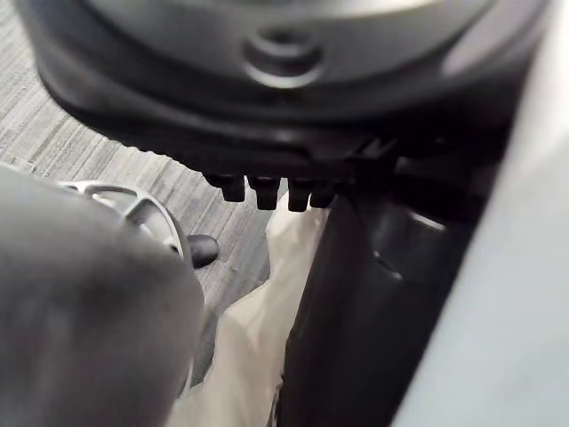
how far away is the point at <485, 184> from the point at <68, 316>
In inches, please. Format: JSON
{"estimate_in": 6.2}
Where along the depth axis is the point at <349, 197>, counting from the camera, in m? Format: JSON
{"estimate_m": 0.067}
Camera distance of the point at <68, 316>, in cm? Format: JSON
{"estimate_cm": 11.3}
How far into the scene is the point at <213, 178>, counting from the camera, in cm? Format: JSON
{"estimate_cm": 9.1}
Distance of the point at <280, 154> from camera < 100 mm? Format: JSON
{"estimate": true}
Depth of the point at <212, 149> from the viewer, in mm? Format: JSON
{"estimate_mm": 62}
